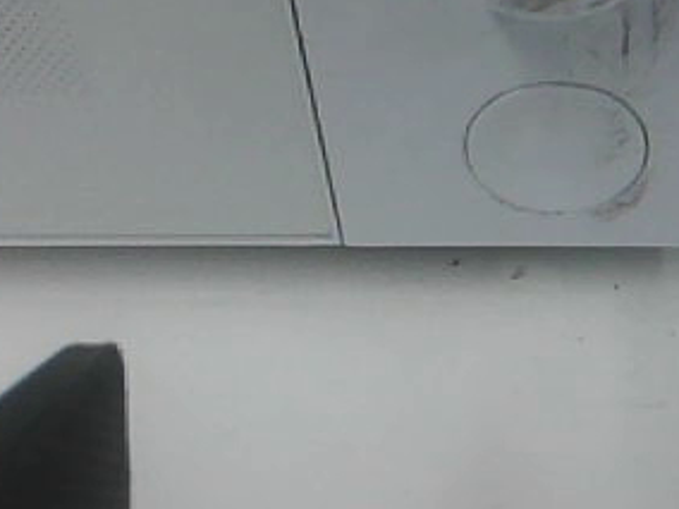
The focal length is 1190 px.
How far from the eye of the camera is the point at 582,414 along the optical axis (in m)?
0.245

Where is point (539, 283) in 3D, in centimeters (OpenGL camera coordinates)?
(4.5, -0.7, -27.0)

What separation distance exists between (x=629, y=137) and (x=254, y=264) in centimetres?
10.0

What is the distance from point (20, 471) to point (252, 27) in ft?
0.441

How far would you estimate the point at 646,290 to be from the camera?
26.4 centimetres

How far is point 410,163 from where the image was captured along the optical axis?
0.784ft

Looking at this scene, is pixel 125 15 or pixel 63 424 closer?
pixel 63 424

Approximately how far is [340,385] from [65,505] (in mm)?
154

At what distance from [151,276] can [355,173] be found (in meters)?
0.068

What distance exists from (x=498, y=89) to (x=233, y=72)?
51 mm

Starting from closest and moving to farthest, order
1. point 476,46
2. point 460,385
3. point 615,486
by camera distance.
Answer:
point 476,46 < point 615,486 < point 460,385

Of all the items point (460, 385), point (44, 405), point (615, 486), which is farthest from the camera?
point (460, 385)

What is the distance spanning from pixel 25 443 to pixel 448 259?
0.187 meters

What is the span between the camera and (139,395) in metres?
0.266

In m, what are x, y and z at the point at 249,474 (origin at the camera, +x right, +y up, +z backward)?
(-0.017, -0.043, -0.248)

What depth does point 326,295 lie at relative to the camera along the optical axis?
27.6cm

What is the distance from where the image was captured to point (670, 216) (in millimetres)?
240

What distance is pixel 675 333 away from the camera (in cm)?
25.5

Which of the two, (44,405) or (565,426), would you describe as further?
(565,426)

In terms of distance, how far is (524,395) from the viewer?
0.250 metres

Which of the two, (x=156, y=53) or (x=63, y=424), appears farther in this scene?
(x=156, y=53)

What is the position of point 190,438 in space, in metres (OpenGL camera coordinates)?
(-0.030, -0.037, -0.256)

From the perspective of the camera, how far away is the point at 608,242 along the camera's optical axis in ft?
0.814
